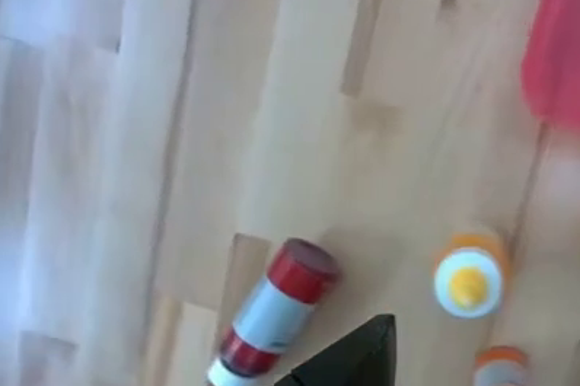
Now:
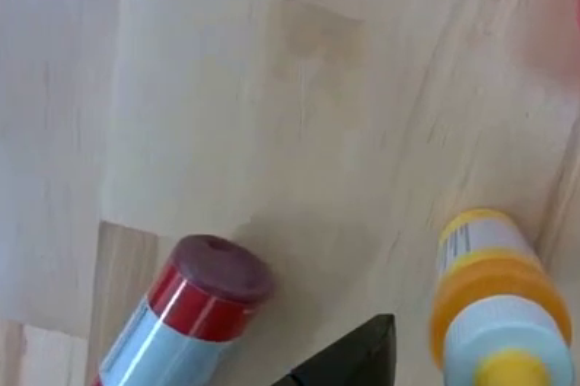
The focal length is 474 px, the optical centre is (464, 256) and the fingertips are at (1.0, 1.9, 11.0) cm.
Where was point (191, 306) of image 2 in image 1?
[294, 279]
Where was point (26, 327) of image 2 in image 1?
[183, 302]
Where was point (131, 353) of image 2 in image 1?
[255, 310]
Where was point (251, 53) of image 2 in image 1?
[332, 129]
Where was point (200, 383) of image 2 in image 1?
[293, 334]
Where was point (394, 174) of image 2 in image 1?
[418, 199]
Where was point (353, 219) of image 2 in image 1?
[393, 229]
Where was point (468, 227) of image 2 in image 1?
[467, 233]
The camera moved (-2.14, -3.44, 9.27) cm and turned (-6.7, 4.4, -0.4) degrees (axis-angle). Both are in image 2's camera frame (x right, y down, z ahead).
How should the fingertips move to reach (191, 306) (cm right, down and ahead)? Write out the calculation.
Match in image 1: (294, 279)
Lens distortion: small
Without the rotation = (294, 279) rotated by (6.7, -4.4, 0.4) degrees = (251, 222)
Disparity in y = 222 - 306 = -84 px
Pixels from centre = 222 - 256 = -34 px
Depth = (focal length * move down - pixels from centre * move ahead) / disparity = (474 * (-3.44) - (-34) * 9.27) / (-84) = (-1630.56 - (-315.18)) / (-84) = -1315.38 / (-84) = 15.7 cm
Right of the camera = (x - centre x) * depth / focal length = (191 - 464) * 15.7 / 474 = -9.0 cm
Down from the camera = (y - centre y) * depth / focal length = (306 - 256) * 15.7 / 474 = 1.7 cm
From the fingertips = (right, down, depth) - fingertips = (-9.0, 1.7, 15.7) - (1.0, 1.9, 11.0) = (-10.0, -0.2, 4.7) cm
Would closing now pinch that exact spot? no
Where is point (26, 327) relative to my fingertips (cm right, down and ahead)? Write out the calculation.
Match in image 1: (183, 302)
Lens distortion: small
Without the rotation = (183, 302) rotated by (6.7, -4.4, 0.4) degrees = (133, 245)
Disparity in x = 133 - 26 = 107 px
Pixels from centre = 133 - 464 = -331 px
Depth = (focal length * move right - pixels from centre * move ahead) / disparity = (474 * (-2.14) - (-331) * 9.27) / 107 = (-1014.36 - (-3068.37)) / 107 = 2054.01 / 107 = 19.2 cm
Right of the camera ≈ -18.0 cm
Down from the camera ≈ 2.9 cm
From the fingertips = (right, down, depth) - fingertips = (-18.0, 2.9, 19.2) - (1.0, 1.9, 11.0) = (-19.0, 1.0, 8.2) cm
Would closing now pinch that exact spot? no
